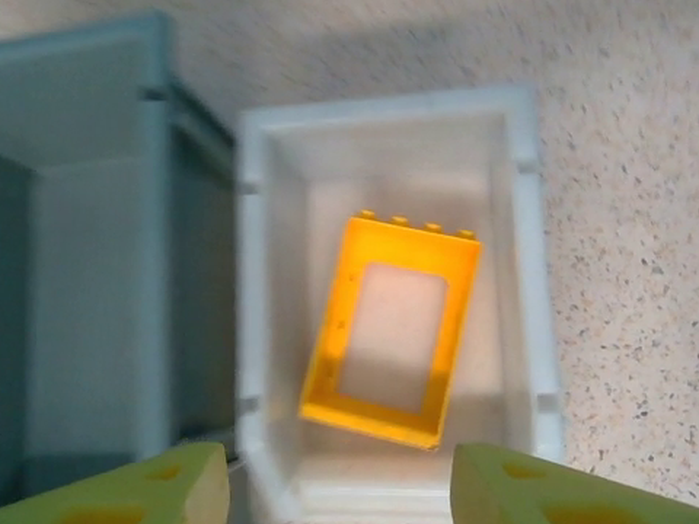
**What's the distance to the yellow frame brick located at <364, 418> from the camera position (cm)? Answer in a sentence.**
Relative to the camera, the yellow frame brick located at <364, 418> sits at a depth of 26.1 cm.

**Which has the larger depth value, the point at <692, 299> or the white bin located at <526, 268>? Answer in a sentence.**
Out of the point at <692, 299> and the white bin located at <526, 268>, the one further from the camera is the point at <692, 299>.

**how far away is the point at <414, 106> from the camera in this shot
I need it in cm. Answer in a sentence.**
The distance between the lens and the point at <414, 106> is 23.4 cm.

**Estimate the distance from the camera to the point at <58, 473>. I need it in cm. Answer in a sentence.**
The distance between the lens and the point at <58, 473> is 30.9 cm.

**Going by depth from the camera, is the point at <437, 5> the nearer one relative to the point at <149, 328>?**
Nope.

